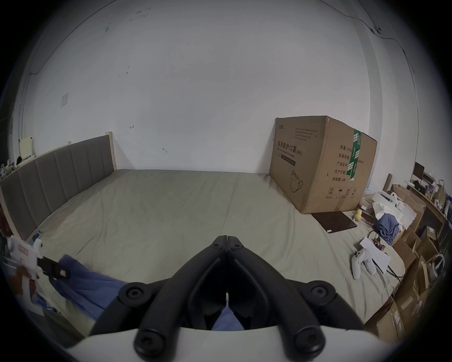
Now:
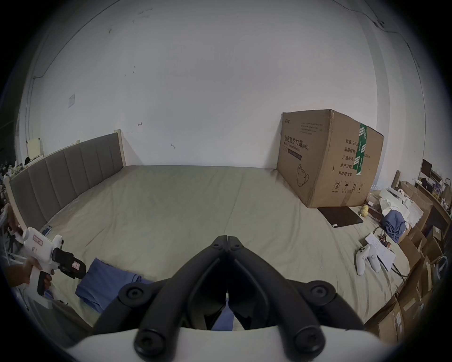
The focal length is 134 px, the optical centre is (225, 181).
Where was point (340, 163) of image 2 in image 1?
[334, 169]
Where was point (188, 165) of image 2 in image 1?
[180, 170]
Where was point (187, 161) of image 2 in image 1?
[179, 166]
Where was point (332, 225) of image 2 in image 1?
[326, 230]
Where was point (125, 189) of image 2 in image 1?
[115, 193]
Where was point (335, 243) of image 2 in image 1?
[330, 248]
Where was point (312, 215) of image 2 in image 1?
[306, 221]
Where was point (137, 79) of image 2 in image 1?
[130, 80]
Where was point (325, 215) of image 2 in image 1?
[320, 221]
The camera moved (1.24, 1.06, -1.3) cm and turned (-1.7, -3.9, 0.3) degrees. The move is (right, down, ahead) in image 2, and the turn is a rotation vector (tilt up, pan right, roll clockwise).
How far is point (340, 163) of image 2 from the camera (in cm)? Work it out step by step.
Match in image 1: (334, 169)
Lens distortion: too large to triangulate
Depth ≈ 49.2 cm
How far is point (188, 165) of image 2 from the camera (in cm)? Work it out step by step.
Match in image 1: (180, 170)
Lens distortion: small
Without the rotation = (180, 170) rotated by (1.7, 3.9, -0.3) degrees = (190, 166)
Parallax in x = 190 − 188 = 2 px, too small to triangulate
Depth ≈ 113.9 cm
